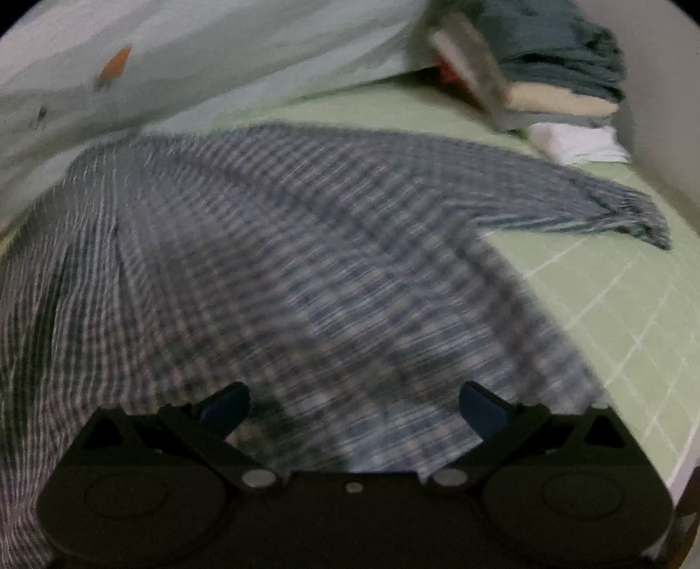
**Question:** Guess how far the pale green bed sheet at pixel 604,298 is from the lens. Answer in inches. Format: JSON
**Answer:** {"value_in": 7.4}

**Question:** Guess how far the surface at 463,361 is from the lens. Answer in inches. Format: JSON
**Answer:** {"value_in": 6.3}

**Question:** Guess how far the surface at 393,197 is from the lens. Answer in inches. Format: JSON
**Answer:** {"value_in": 8.4}

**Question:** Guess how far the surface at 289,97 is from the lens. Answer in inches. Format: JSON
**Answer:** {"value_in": 16.7}

